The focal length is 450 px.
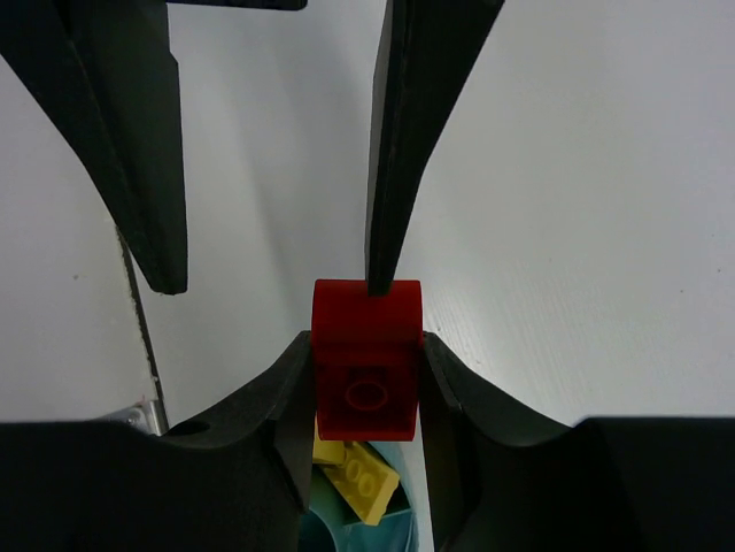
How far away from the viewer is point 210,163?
40.5cm

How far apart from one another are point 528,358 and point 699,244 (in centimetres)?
16.9

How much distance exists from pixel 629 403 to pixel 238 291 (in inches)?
13.03

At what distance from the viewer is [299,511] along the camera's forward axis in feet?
0.34

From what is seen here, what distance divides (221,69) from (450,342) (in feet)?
1.07

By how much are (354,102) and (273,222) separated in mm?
130

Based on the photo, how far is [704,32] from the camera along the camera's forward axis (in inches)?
15.39

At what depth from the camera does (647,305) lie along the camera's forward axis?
0.36 metres

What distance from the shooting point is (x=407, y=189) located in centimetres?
10.0

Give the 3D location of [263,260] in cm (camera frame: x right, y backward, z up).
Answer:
(-9.7, -38.9, 1.8)

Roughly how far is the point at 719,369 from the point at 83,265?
1.762 ft

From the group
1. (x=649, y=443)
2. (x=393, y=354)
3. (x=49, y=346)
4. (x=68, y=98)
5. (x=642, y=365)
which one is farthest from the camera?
(x=49, y=346)

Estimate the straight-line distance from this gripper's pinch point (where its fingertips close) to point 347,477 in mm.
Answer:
161

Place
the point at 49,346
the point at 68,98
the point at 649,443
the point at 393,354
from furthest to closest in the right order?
the point at 49,346, the point at 393,354, the point at 68,98, the point at 649,443

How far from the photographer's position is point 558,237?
37.4 centimetres

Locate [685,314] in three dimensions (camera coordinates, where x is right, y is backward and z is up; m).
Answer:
(0.248, -0.359, -0.026)

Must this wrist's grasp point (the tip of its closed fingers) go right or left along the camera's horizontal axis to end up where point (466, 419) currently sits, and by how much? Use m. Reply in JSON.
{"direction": "right", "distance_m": 0.019}

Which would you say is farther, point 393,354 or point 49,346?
point 49,346

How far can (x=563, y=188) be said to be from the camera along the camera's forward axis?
380mm

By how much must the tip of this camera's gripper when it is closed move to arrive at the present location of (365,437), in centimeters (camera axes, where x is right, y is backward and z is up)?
(-0.1, 0.0, -3.0)

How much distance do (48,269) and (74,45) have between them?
401 mm

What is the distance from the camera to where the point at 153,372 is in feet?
1.25

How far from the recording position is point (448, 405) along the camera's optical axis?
3.49 inches

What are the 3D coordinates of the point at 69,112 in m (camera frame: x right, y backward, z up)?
(-0.057, -0.084, 0.032)

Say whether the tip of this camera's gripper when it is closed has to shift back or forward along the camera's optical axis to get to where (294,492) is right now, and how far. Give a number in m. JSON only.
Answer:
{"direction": "back", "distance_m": 0.052}

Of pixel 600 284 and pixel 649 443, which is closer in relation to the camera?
pixel 649 443
